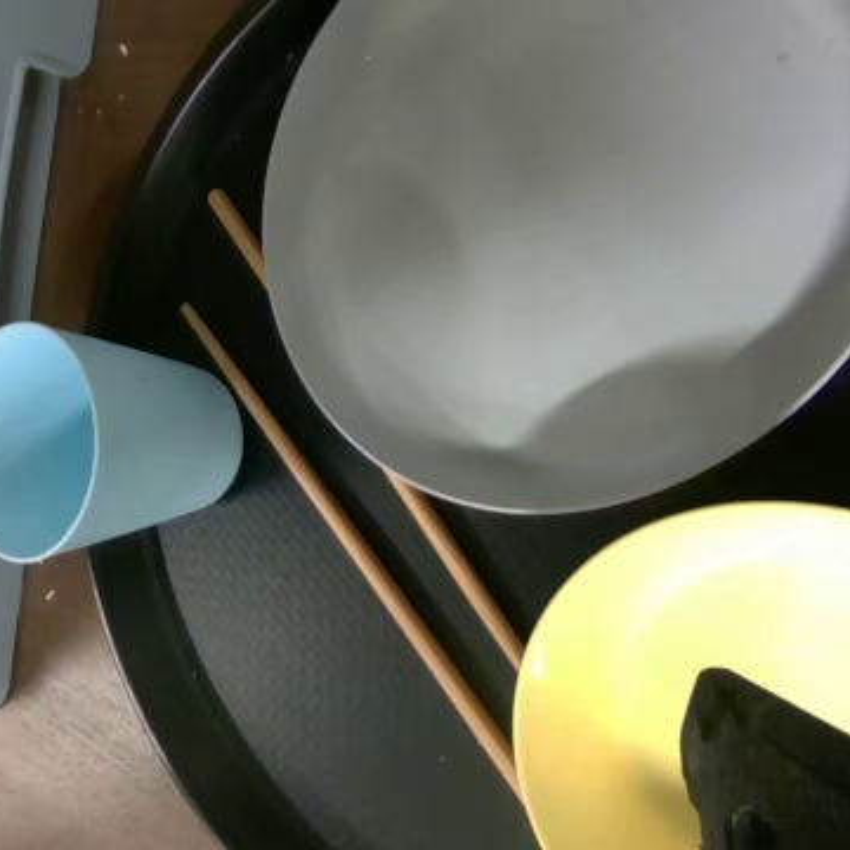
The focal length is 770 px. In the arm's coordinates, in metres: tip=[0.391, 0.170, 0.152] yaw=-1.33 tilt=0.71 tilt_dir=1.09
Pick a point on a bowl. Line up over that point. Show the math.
Bowl: pixel (598, 187)
Going straight down, the gripper lands at: (558, 577)
Offset right in the image ~ -0.001 m
Offset up in the image ~ 0.106 m
Image right, in the arm's axes = (cos(yaw), sin(yaw)) = (cos(-1.33), sin(-1.33)) = (0.238, -0.971)
Image up, in the arm's axes = (-sin(yaw), cos(yaw)) = (0.971, 0.238)
Move = offset right * image right + offset up * image up = -0.001 * (0.238, -0.971) + 0.106 * (0.971, 0.238) = (0.103, 0.026) m
Target = tip + move = (0.391, 0.170) + (0.103, 0.026) = (0.494, 0.196) m
Distance to move = sqrt(0.103**2 + 0.026**2) = 0.106 m
Lined up before the move (within 0.02 m)? 0.106 >= 0.02, so no
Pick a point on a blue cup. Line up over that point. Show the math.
Blue cup: pixel (105, 435)
Going straight down, the gripper lands at: (558, 577)
Offset right in the image ~ -0.124 m
Offset up in the image ~ 0.033 m
Image right, in the arm's axes = (cos(yaw), sin(yaw)) = (cos(-1.33), sin(-1.33)) = (0.238, -0.971)
Image up, in the arm's axes = (-sin(yaw), cos(yaw)) = (0.971, 0.238)
Move = offset right * image right + offset up * image up = -0.124 * (0.238, -0.971) + 0.033 * (0.971, 0.238) = (0.003, 0.128) m
Target = tip + move = (0.391, 0.170) + (0.003, 0.128) = (0.394, 0.298) m
Distance to move = sqrt(0.003**2 + 0.128**2) = 0.128 m
Lined up before the move (within 0.02 m)? 0.128 >= 0.02, so no
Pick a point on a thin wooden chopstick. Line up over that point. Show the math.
Thin wooden chopstick: pixel (237, 227)
Going straight down, the gripper lands at: (558, 577)
Offset right in the image ~ -0.134 m
Offset up in the image ~ 0.113 m
Image right, in the arm's axes = (cos(yaw), sin(yaw)) = (cos(-1.33), sin(-1.33)) = (0.238, -0.971)
Image up, in the arm's axes = (-sin(yaw), cos(yaw)) = (0.971, 0.238)
Move = offset right * image right + offset up * image up = -0.134 * (0.238, -0.971) + 0.113 * (0.971, 0.238) = (0.078, 0.157) m
Target = tip + move = (0.391, 0.170) + (0.078, 0.157) = (0.469, 0.327) m
Distance to move = sqrt(0.078**2 + 0.157**2) = 0.175 m
Lined up before the move (within 0.02 m)? 0.175 >= 0.02, so no
